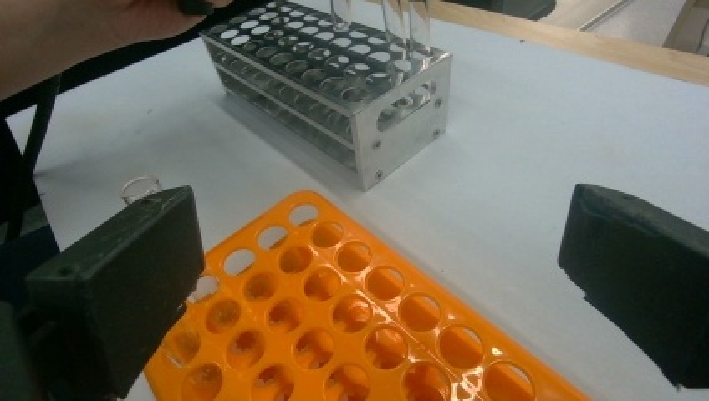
Measure how much further back the spot at pixel (142, 91) is relative to the spot at pixel (158, 279). ~38 centimeters
Would you say the spot at pixel (567, 69) is behind the spot at pixel (637, 186), depth-wise, from the camera's view? yes
What depth would a depth sensor at the camera report for the spot at pixel (241, 30)? ~36 centimeters
Kindly provide the distance between the spot at pixel (151, 233) and the spot at pixel (671, 335). ~10 centimeters
how far away is the spot at pixel (151, 233) from the camera in this shot ~7 centimeters
Give me the direct distance from the spot at pixel (158, 279) to the spot at pixel (637, 186). ~31 centimeters
What distance separates the spot at pixel (671, 335) from the camera? ~6 centimeters
